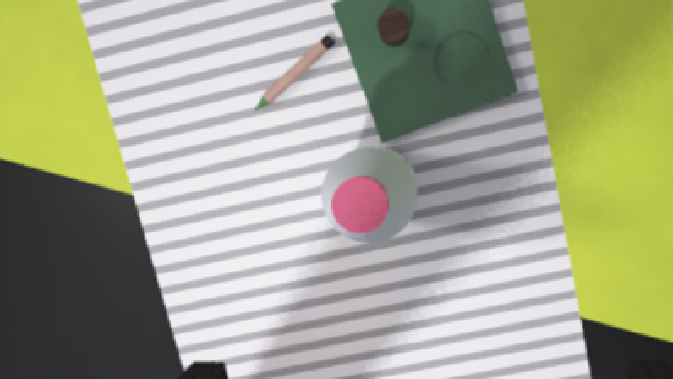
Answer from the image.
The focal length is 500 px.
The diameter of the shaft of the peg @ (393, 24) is 25 mm.
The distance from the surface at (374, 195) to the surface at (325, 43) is 220 mm.
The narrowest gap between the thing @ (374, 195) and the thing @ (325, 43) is 85 mm.
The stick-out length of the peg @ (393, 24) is 24 mm.
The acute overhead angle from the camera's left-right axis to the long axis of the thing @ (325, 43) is 42 degrees.
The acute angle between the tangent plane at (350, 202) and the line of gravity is 90 degrees.
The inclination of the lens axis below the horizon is 80 degrees.
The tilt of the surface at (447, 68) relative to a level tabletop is 1 degree.
